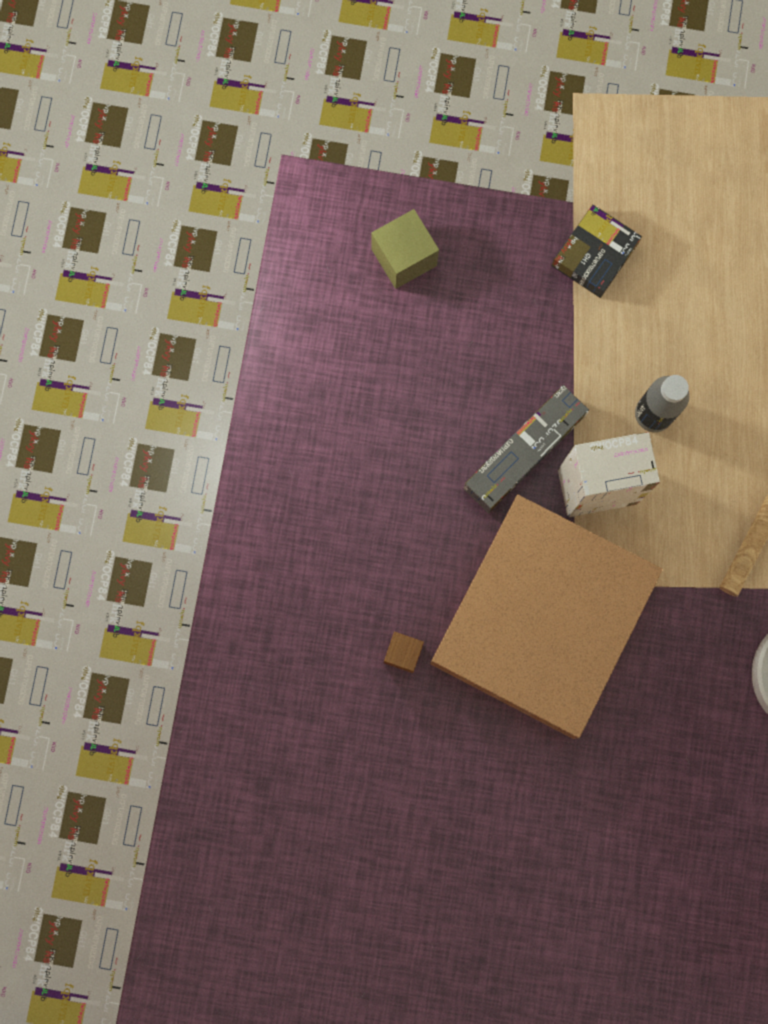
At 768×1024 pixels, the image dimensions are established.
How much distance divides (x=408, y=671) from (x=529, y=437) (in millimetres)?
323

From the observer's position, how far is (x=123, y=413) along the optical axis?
264.8 centimetres

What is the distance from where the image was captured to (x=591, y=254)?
6.224 ft

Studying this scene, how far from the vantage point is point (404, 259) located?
1.861m

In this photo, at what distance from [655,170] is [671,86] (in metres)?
0.894

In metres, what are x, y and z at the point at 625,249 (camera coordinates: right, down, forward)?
(0.305, -0.332, 1.899)

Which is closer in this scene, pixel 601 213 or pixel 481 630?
pixel 481 630

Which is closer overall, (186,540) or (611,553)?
(611,553)

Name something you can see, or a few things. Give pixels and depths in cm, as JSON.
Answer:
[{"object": "bottle", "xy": [662, 403], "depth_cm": 178.4}]

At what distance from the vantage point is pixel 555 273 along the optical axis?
75.76 inches

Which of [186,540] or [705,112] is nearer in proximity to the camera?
[705,112]

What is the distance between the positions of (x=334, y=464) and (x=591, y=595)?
35.9 cm

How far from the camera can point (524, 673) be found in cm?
178.3

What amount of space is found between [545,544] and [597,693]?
0.615 feet

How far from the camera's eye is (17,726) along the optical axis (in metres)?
2.558

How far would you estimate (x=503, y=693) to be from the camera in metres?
1.779

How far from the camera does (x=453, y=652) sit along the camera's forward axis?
178.6cm

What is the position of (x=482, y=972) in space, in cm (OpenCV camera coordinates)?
(11.7, 54.7, 178.4)
